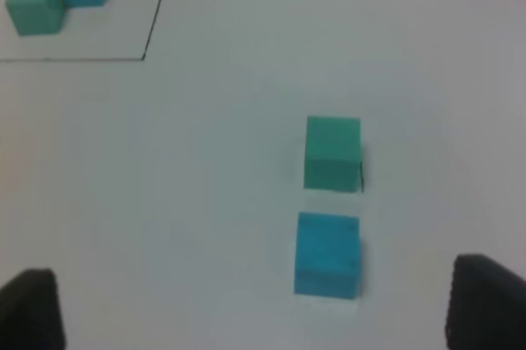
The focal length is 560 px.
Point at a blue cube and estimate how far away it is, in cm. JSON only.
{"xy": [328, 245], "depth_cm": 35.9}
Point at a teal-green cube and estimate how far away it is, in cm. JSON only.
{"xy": [333, 139], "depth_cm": 40.4}
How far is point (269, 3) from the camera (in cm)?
57.2
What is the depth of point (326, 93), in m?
0.486
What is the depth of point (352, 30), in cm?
53.6
